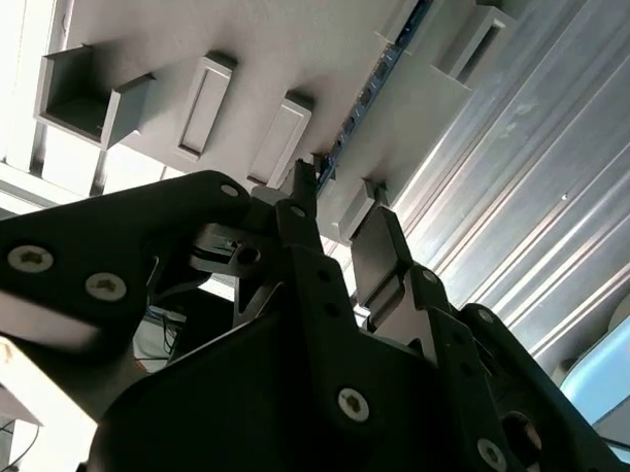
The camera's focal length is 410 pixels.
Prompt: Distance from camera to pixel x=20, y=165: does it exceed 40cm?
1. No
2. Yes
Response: 1

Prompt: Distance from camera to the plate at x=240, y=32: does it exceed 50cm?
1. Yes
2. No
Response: 2

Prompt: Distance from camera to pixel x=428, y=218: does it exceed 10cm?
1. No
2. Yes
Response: 2

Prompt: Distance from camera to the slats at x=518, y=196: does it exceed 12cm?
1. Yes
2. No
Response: 1

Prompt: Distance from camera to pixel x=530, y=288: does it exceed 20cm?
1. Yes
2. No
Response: 1

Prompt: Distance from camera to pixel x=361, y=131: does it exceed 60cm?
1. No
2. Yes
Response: 1

